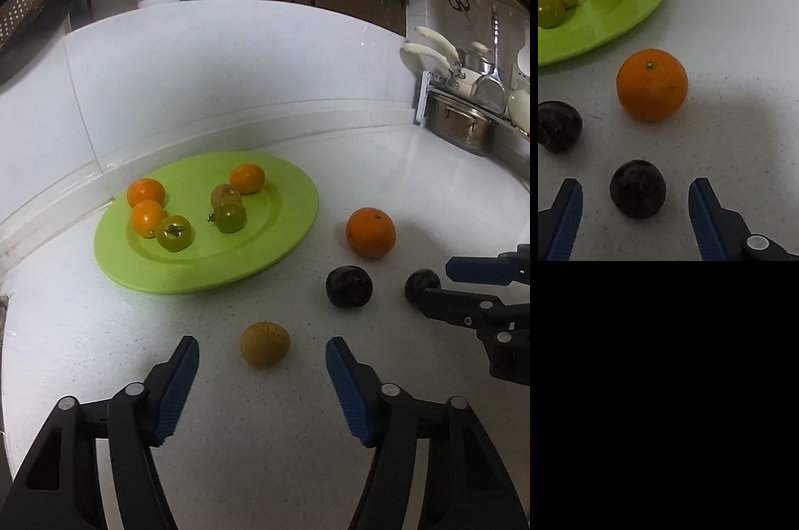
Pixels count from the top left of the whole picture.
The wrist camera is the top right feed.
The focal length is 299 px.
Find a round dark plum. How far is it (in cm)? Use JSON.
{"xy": [637, 188], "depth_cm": 12.7}
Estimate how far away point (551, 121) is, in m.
0.152
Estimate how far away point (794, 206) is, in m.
0.134
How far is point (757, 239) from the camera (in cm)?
7.3
